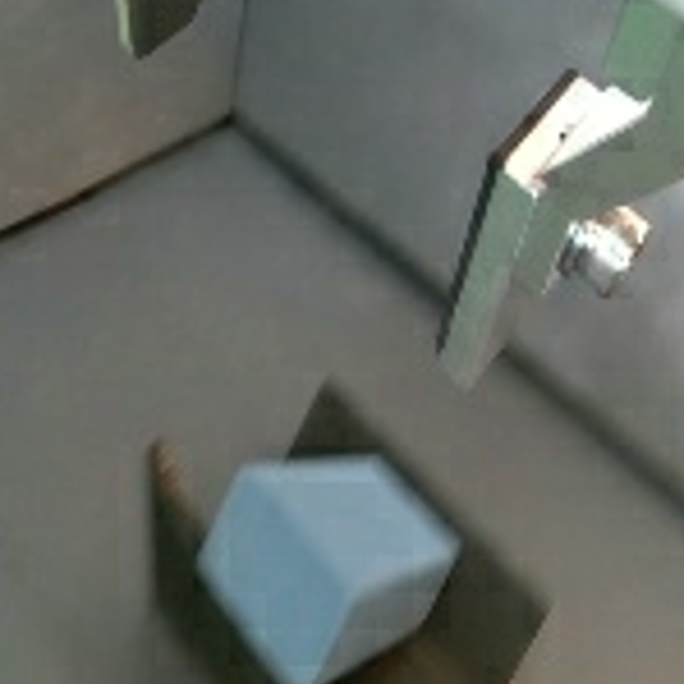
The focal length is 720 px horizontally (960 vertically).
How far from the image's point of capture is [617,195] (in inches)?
4.17

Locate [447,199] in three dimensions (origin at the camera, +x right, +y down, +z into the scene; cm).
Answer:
(6.3, -6.5, 44.7)

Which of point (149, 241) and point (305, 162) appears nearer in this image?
point (149, 241)

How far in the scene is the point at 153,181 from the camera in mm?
471

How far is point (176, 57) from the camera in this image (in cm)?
48.9

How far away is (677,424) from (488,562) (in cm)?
14.2

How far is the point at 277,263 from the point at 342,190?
64mm

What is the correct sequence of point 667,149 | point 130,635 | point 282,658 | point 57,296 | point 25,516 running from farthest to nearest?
point 57,296 → point 25,516 → point 130,635 → point 282,658 → point 667,149

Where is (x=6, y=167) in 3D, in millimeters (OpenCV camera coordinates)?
(-202, -79, 410)

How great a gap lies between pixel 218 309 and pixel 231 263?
0.034 metres

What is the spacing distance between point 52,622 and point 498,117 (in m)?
0.325

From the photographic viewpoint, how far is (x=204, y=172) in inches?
19.13

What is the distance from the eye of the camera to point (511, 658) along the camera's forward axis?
0.966ft

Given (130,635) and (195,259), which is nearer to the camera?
(130,635)

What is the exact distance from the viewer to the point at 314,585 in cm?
22.1

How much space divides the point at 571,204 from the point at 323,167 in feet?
1.259

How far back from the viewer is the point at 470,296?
0.422 feet

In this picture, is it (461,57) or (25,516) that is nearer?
(25,516)

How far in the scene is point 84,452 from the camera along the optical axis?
0.338 meters

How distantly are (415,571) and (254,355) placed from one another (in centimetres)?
16.2

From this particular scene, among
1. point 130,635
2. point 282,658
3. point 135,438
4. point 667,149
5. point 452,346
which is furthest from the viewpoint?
point 135,438

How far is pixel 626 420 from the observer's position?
393 mm

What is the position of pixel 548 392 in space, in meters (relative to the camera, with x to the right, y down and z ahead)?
(0.113, 0.021, 0.417)
